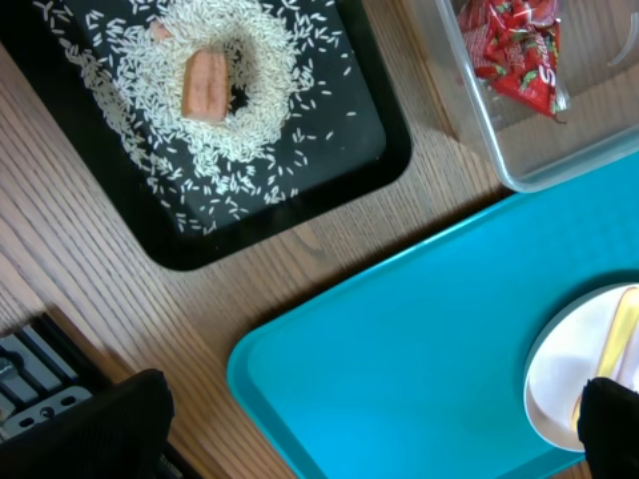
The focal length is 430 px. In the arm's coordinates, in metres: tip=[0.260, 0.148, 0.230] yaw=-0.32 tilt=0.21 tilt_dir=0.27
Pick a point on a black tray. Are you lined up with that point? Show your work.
Black tray: at (338, 178)
Where the gripper would land: (320, 179)
Error right in the picture ≈ 0.014 m
Error up in the picture ≈ 0.000 m
Picture right, in the arm's axes = (cos(yaw), sin(yaw)) = (cos(-0.32), sin(-0.32)) = (0.949, -0.315)
Picture up, in the arm's axes = (-sin(yaw), cos(yaw)) = (0.315, 0.949)
Move = error right × picture right + error up × picture up = 0.014 × (0.949, -0.315) + 0.000 × (0.315, 0.949) = (0.013, -0.004) m
Goal = tip + move = (0.260, 0.148) + (0.013, -0.004) = (0.273, 0.144) m
Distance to move = √(0.013² + (-0.004)²) = 0.014 m
Lined up (within 0.02 m)? 0.014 < 0.02, so yes
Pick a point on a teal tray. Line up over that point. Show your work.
Teal tray: at (377, 378)
Where the gripper would land: (320, 179)
Error right in the picture ≈ 0.045 m
Error up in the picture ≈ -0.179 m
Picture right, in the arm's axes = (cos(yaw), sin(yaw)) = (cos(-0.32), sin(-0.32)) = (0.949, -0.315)
Picture up, in the arm's axes = (-sin(yaw), cos(yaw)) = (0.315, 0.949)
Move = error right × picture right + error up × picture up = 0.045 × (0.949, -0.315) + (-0.179) × (0.315, 0.949) = (-0.014, -0.184) m
Goal = tip + move = (0.260, 0.148) + (-0.014, -0.184) = (0.246, -0.036) m
Distance to move = √((-0.014)² + (-0.184)²) = 0.185 m
Lined up already (within 0.02 m)? 0.185 ≥ 0.02, so no
